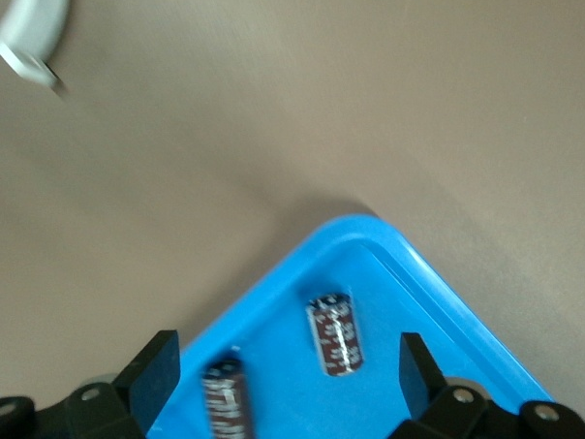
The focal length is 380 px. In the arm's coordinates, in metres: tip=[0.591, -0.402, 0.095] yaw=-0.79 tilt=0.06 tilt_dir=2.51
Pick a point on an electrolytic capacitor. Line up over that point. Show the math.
Electrolytic capacitor: pixel (330, 312)
Going straight down, the gripper lands at: (307, 285)
Error right in the picture ≈ 0.017 m
Error up in the picture ≈ -0.007 m
Picture right, in the arm's axes = (cos(yaw), sin(yaw)) = (cos(-0.79), sin(-0.79)) = (0.704, -0.710)
Picture up, in the arm's axes = (-sin(yaw), cos(yaw)) = (0.710, 0.704)
Move = error right * picture right + error up * picture up = 0.017 * (0.704, -0.710) + (-0.007) * (0.710, 0.704) = (0.007, -0.017) m
Target = tip + move = (0.591, -0.402) + (0.007, -0.017) = (0.598, -0.419) m
Length of the move = sqrt(0.007^2 + (-0.017)^2) = 0.018 m
Lined up already (within 0.02 m)? 0.018 < 0.02, so yes
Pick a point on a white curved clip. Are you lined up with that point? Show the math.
White curved clip: pixel (33, 21)
Going straight down, the gripper lands at: (307, 285)
Error right in the picture ≈ -0.172 m
Error up in the picture ≈ 0.179 m
Picture right, in the arm's axes = (cos(yaw), sin(yaw)) = (cos(-0.79), sin(-0.79)) = (0.704, -0.710)
Picture up, in the arm's axes = (-sin(yaw), cos(yaw)) = (0.710, 0.704)
Move = error right * picture right + error up * picture up = -0.172 * (0.704, -0.710) + 0.179 * (0.710, 0.704) = (0.006, 0.248) m
Target = tip + move = (0.591, -0.402) + (0.006, 0.248) = (0.597, -0.154) m
Length of the move = sqrt(0.006^2 + 0.248^2) = 0.248 m
Lined up (within 0.02 m)? 0.248 >= 0.02, so no
